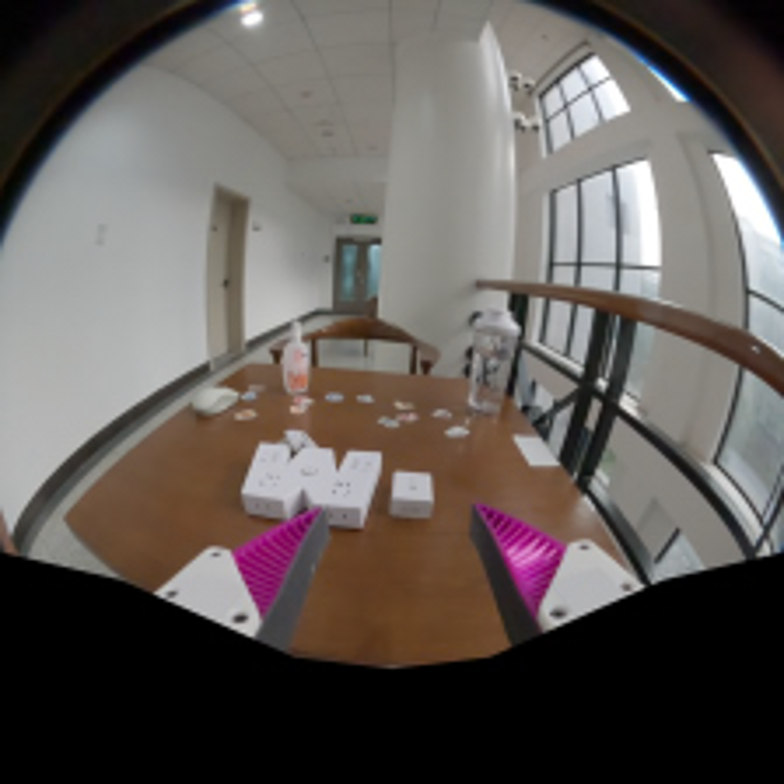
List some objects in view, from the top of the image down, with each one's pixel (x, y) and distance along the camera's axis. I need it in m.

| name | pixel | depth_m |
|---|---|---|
| wooden chair | [372, 330] | 1.280 |
| clear plastic bottle | [495, 337] | 0.530 |
| clear plastic bottle | [295, 355] | 0.588 |
| white computer mouse | [211, 400] | 0.490 |
| white paper card | [533, 449] | 0.472 |
| white cube socket | [411, 495] | 0.314 |
| white cube socket | [344, 498] | 0.297 |
| white cube socket | [586, 579] | 0.066 |

